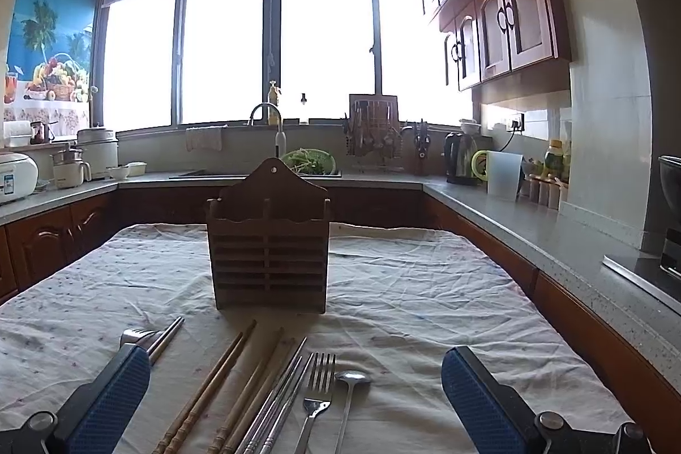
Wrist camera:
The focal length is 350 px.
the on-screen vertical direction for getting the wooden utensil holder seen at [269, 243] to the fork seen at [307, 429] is down
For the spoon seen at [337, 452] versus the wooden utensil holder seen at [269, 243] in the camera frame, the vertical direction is down.
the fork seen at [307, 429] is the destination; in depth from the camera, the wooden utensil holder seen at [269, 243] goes closer
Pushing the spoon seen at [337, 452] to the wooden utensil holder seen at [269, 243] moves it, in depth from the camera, farther
